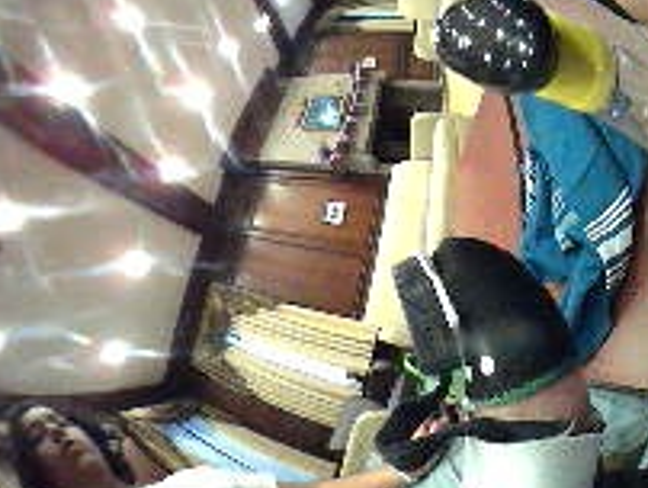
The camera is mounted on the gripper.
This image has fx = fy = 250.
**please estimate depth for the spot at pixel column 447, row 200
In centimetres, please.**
The spot at pixel column 447, row 200 sits about 151.9 cm away.

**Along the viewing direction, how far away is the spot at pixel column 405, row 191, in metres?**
Estimated at 2.185 m.

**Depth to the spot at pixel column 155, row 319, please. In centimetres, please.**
350.1 cm or so.

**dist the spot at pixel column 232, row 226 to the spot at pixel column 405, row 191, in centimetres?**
Around 330.4 cm, point to point.

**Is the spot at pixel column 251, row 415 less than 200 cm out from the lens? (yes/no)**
no

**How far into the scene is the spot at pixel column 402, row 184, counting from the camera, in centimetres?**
I'd say 223.5 cm.

